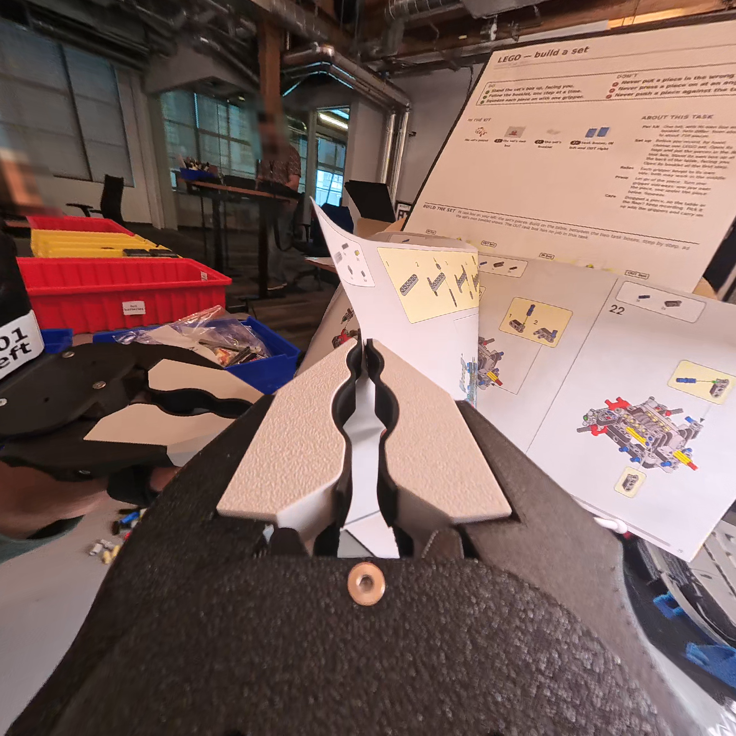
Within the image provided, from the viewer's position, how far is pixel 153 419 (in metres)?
0.159

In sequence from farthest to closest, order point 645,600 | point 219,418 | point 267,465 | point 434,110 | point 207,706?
point 434,110
point 645,600
point 219,418
point 267,465
point 207,706

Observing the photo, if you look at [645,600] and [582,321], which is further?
[645,600]

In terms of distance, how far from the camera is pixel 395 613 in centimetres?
4.6

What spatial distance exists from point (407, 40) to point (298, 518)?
5.381 meters

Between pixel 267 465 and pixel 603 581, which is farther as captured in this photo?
pixel 267 465

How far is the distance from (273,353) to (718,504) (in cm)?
64.0

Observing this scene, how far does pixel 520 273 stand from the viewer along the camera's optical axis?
11.98 inches

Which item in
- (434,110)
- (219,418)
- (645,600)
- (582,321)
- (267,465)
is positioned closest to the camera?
(267,465)

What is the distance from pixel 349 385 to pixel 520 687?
0.251ft

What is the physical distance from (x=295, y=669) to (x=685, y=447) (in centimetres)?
31.9

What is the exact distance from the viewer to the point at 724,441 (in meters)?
0.225

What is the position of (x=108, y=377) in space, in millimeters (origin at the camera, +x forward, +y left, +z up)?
(176, 147, -5)

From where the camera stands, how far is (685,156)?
0.262 m

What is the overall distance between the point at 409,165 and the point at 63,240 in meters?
4.868

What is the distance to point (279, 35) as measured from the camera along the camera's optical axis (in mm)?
3489

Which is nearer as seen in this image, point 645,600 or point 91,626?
point 91,626

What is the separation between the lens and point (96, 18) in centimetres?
408.0

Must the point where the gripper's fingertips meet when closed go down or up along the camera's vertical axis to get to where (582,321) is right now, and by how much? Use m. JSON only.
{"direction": "up", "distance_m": 0.027}

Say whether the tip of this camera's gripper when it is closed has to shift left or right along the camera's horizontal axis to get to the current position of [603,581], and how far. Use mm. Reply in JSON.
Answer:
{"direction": "right", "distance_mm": 41}

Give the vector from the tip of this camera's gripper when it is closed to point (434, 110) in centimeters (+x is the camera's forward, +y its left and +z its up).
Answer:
(410.8, -92.3, 354.2)

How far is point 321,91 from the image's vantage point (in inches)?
178.50

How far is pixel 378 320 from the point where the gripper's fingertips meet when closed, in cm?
1.2

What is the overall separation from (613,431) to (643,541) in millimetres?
159

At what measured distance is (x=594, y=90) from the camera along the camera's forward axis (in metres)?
0.312

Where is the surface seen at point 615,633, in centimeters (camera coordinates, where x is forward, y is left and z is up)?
(4.8, -3.8, -4.1)

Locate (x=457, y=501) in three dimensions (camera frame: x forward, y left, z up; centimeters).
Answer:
(6.6, -1.9, -2.9)
